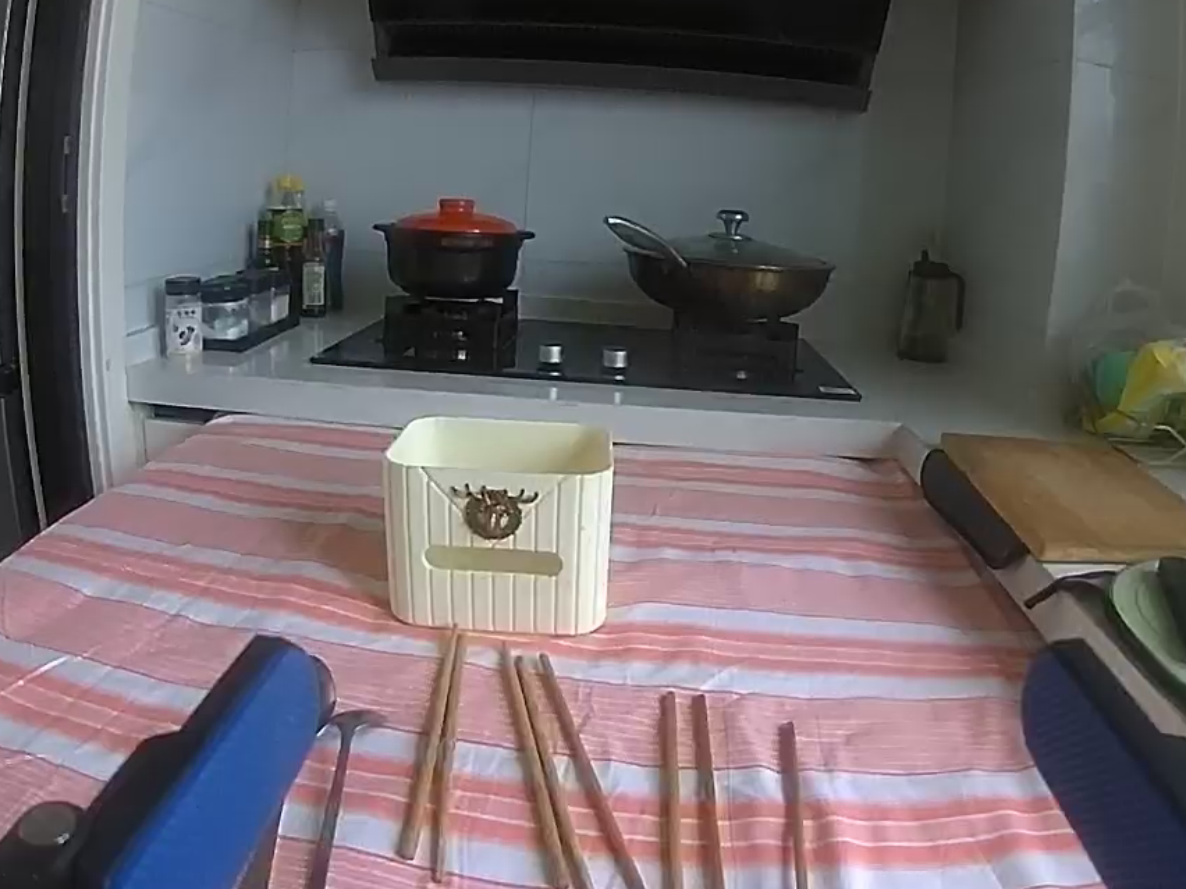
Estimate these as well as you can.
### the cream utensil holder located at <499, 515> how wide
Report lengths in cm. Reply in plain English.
To fit around the cream utensil holder located at <499, 515>, the fingers should spread 15.8 cm.

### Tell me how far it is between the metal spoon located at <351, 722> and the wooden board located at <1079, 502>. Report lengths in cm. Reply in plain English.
The real-world distance between the metal spoon located at <351, 722> and the wooden board located at <1079, 502> is approximately 63.9 cm.

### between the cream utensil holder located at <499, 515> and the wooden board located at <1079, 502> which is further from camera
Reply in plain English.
Comparing how far the cream utensil holder located at <499, 515> and the wooden board located at <1079, 502> are from the camera, the farther is the wooden board.

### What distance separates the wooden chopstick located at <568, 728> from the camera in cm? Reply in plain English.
In camera coordinates, the wooden chopstick located at <568, 728> has a depth of 49.0 cm.

